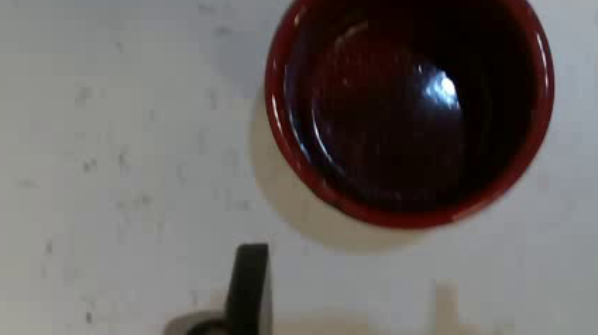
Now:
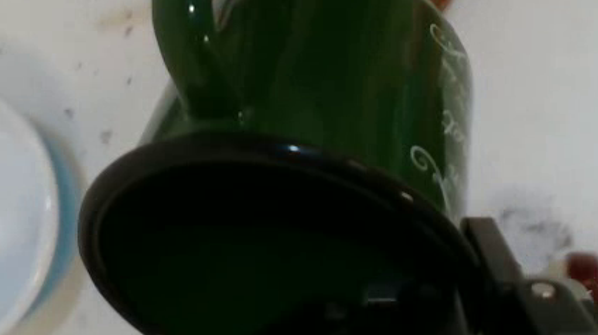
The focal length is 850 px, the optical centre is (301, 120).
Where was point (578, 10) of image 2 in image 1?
out of view
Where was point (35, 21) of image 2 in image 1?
out of view
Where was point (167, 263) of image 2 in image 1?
out of view
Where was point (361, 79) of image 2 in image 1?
out of view
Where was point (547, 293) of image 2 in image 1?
on the gripper
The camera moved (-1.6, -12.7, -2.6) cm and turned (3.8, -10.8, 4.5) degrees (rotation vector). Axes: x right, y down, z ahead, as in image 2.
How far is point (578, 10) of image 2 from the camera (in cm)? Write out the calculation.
In image 1: out of view, so can't triangulate
Estimated depth ≈ 41.7 cm
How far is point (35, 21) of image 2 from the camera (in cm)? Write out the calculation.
In image 1: out of view, so can't triangulate
Estimated depth ≈ 50.5 cm
